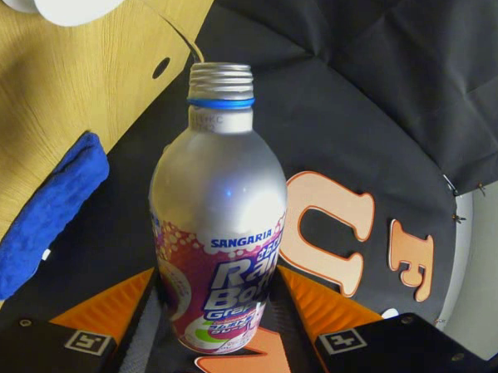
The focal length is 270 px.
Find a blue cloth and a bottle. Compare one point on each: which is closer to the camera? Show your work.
Blue cloth: at (80, 173), depth ~ 34.0 cm
Bottle: at (216, 191), depth ~ 8.8 cm
Compare the depths: 8.8 < 34.0
Closer: bottle
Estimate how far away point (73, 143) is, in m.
0.325
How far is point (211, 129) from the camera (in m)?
0.097
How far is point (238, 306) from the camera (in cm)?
10.6
